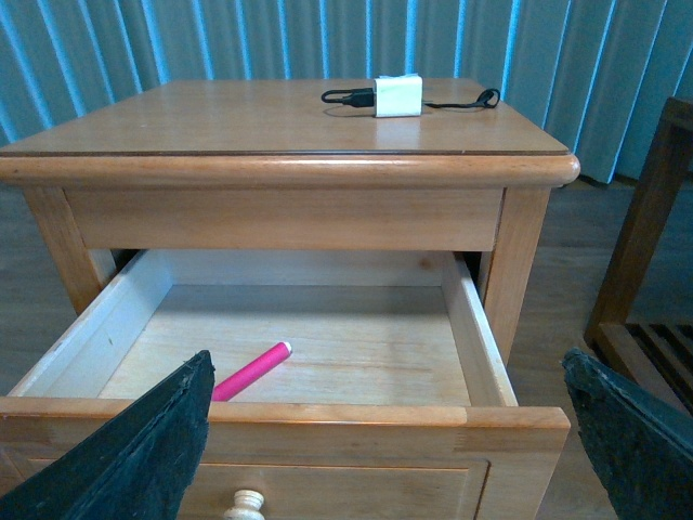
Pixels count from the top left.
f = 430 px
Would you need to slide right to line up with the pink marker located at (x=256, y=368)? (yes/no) no
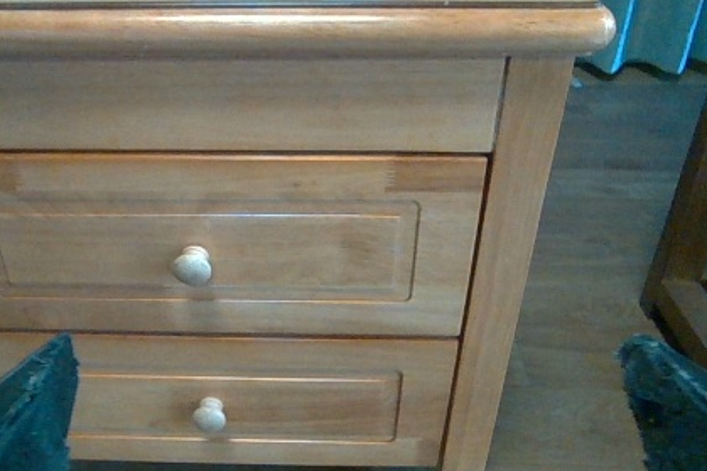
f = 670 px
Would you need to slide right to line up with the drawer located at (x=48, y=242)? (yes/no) no
